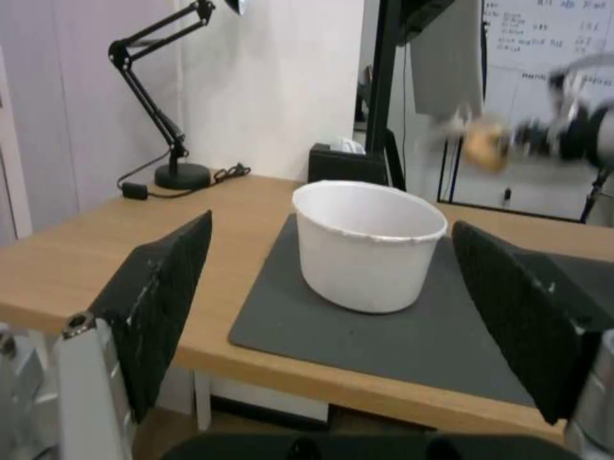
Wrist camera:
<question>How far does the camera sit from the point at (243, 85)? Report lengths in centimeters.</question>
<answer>92.3cm</answer>
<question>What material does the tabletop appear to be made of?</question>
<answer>The tabletop appears to be made of wood or a wood-effect laminate.</answer>
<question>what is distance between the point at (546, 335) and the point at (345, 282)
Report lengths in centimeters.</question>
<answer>32.5cm</answer>
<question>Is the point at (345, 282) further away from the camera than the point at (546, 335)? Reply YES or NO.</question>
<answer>YES</answer>
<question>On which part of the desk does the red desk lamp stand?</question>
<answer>The lamp is black, not red; it stands at the back left.</answer>
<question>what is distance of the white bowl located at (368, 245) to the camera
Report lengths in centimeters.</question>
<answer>37.2cm</answer>
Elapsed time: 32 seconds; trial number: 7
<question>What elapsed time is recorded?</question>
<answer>32 seconds</answer>
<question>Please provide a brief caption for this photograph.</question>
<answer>A robot gripper facing a tabletop container</answer>
